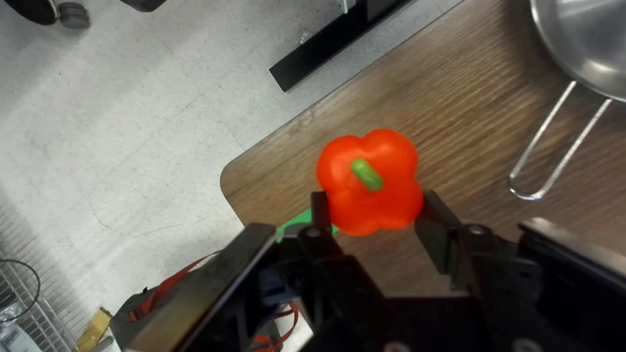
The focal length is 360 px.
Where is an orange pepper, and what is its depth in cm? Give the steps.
Location: (376, 198)
Edge pixels: (361, 137), (379, 229)
Size in pixels = √((379 − 361)² + (229 − 137)²) = 94 px
True size ≈ 4.1 cm
Depth = focal length × true size / size in pixels = 360 × 4.1 / 94 = 15.7 cm
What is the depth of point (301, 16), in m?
0.915
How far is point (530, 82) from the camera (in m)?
0.220
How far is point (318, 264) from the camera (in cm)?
10.1
